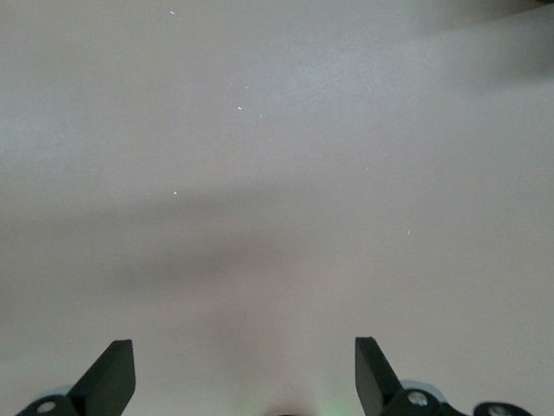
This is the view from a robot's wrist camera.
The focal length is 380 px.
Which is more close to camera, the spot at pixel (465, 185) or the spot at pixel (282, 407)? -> the spot at pixel (465, 185)
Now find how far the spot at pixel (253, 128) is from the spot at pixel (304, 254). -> 22.4 cm
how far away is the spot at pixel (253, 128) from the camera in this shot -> 59.2 cm
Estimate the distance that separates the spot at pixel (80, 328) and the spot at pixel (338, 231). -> 49.5 cm
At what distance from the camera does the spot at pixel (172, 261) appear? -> 64.2 cm
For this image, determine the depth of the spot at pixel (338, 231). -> 62.8 cm
